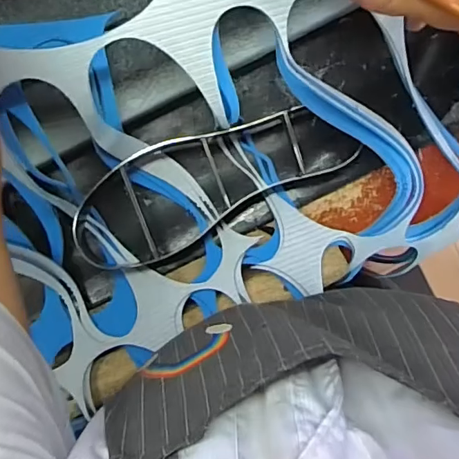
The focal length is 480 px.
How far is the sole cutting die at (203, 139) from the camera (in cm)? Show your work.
Edge pixels: (71, 229), (304, 108)
Real size ≈ 24.9 cm
Size in the image = √((304 − 71)² + (229 − 108)²) = 263 px
Distance = focal length × real size ÷ size in the image = 480 × 24.9 ÷ 263 = 45.4 cm
